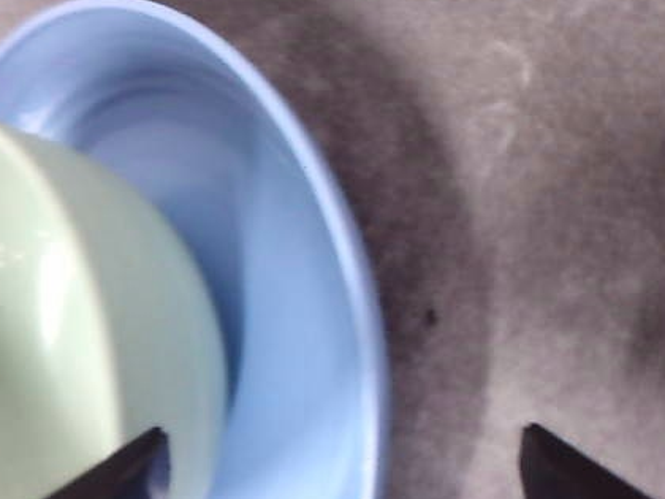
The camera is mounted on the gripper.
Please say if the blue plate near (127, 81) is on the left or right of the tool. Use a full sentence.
Horizontally, the blue plate near (127, 81) is offset from the gripper to the left.
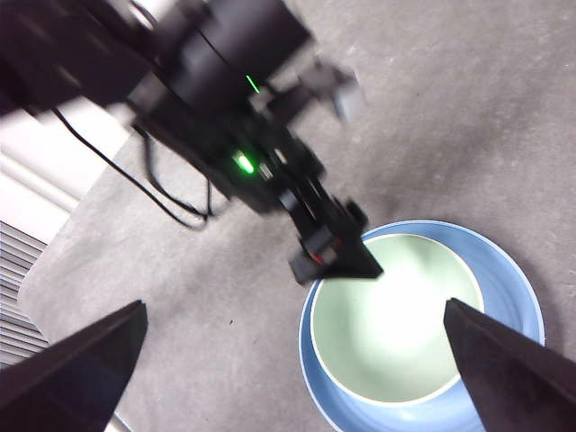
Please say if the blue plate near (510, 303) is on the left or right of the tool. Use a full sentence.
Horizontally, the blue plate near (510, 303) is offset from the gripper to the right.
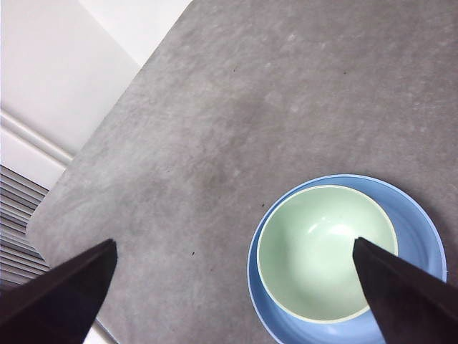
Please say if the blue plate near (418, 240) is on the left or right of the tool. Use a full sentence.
Horizontally, the blue plate near (418, 240) is offset from the gripper to the right.
